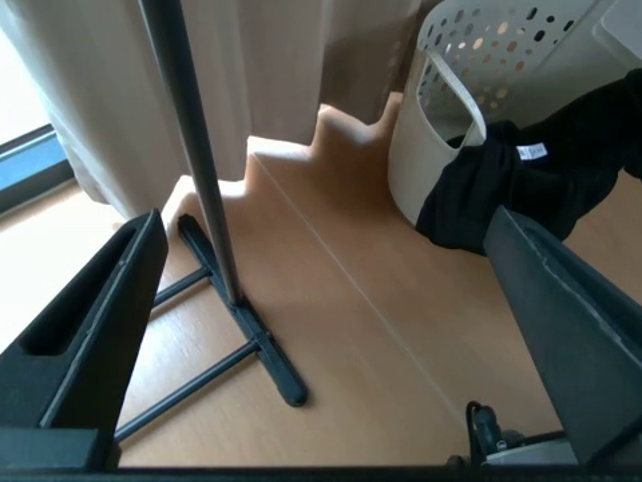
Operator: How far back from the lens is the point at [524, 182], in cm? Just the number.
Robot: 57.3
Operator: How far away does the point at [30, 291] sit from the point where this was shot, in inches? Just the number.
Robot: 30.8
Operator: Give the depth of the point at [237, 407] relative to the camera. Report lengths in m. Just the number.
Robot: 0.719
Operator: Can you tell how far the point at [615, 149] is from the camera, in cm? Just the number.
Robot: 61.8
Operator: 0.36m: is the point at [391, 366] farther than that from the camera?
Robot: Yes
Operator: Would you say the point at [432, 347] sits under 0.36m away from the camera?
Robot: No
